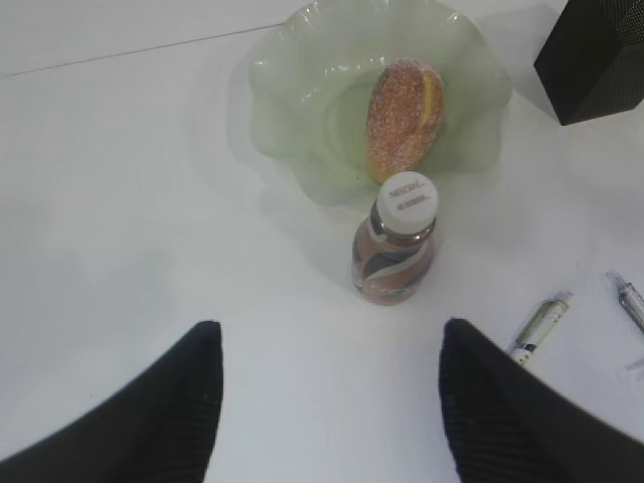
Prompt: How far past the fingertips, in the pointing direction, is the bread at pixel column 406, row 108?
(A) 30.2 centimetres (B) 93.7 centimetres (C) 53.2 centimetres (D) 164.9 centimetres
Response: (A)

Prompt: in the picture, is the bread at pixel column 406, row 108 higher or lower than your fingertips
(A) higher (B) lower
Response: (A)

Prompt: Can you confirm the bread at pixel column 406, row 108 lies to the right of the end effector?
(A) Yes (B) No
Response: (A)

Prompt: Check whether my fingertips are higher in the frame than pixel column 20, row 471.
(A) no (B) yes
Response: (B)

